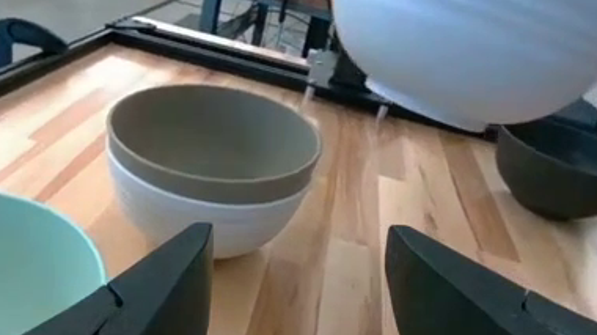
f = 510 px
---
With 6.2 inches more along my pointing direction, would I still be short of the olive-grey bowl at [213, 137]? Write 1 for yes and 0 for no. 1
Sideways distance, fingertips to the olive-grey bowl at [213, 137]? left by 2.1 inches
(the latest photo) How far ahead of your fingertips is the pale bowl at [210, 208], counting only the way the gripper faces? 7.3 inches
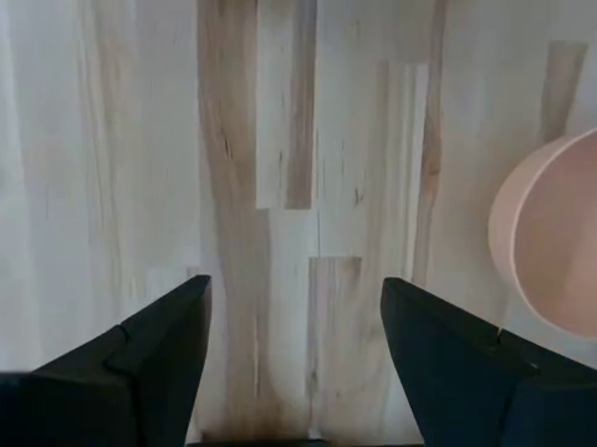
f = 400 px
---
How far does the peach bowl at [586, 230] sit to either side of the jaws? right by 10.3 inches
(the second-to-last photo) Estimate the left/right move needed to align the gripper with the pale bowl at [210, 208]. left by 1.7 inches
